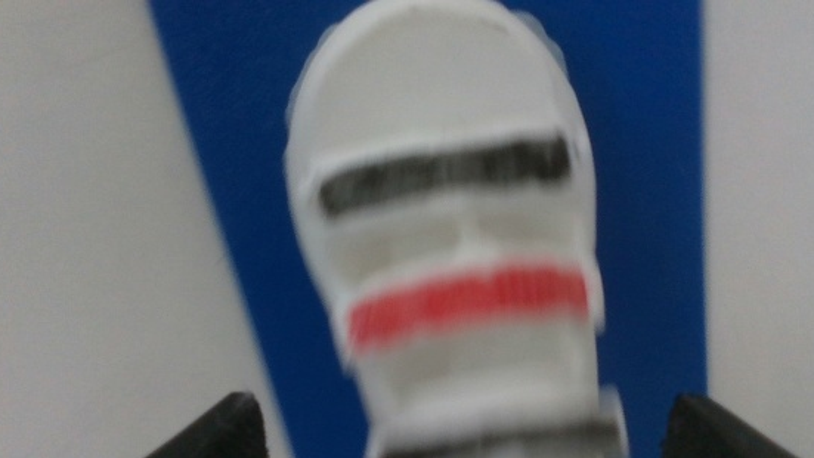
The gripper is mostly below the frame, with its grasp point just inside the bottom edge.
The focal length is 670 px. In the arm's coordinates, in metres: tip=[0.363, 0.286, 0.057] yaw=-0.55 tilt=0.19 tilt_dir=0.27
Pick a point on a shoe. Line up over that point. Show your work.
Shoe: at (451, 296)
Spot straight below the gripper: (459, 449)
Gap right in the image ≈ -0.001 m
Gap up in the image ≈ 0.027 m
Image right, in the arm's axes = (cos(yaw), sin(yaw)) = (cos(-0.55), sin(-0.55)) = (0.853, -0.523)
Image up, in the arm's axes = (-sin(yaw), cos(yaw)) = (0.523, 0.853)
Move = gap right · image right + gap up · image up = -0.001 · (0.853, -0.523) + 0.027 · (0.523, 0.853) = (0.013, 0.024) m
Target = tip + move = (0.363, 0.286) + (0.013, 0.024) = (0.376, 0.310) m
Length of the move = √(0.013² + 0.024²) = 0.027 m
Lined up already (within 0.02 m)? 0.027 ≥ 0.02, so no
